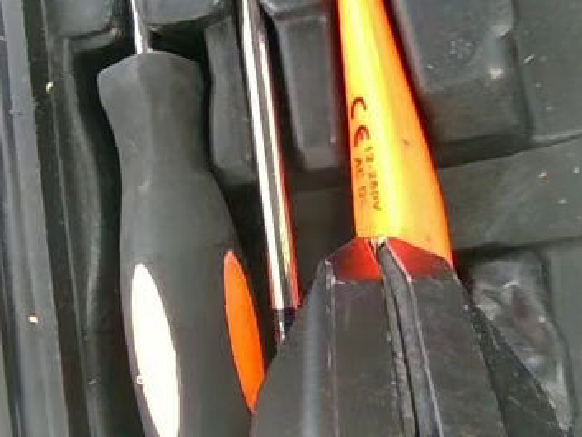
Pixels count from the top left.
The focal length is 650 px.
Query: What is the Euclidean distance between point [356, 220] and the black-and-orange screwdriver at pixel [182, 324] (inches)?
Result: 1.3 inches
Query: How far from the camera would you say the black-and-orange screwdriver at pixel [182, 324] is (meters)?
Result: 0.106 meters
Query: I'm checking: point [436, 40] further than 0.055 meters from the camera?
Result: yes
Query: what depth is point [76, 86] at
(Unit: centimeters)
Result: 12.4 centimeters
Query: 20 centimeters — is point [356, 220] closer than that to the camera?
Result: yes
